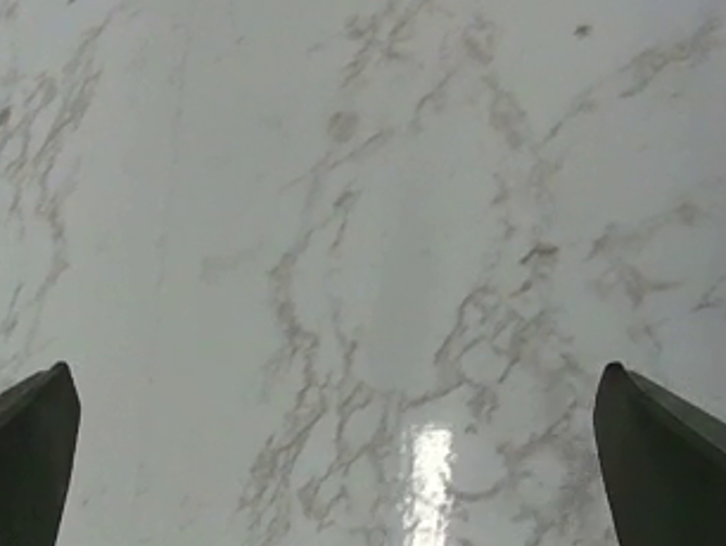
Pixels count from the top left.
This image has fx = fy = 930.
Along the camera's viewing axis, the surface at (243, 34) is 0.393 m out.
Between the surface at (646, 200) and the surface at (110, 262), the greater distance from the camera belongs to the surface at (110, 262).
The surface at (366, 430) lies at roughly 0.335 m from the camera.
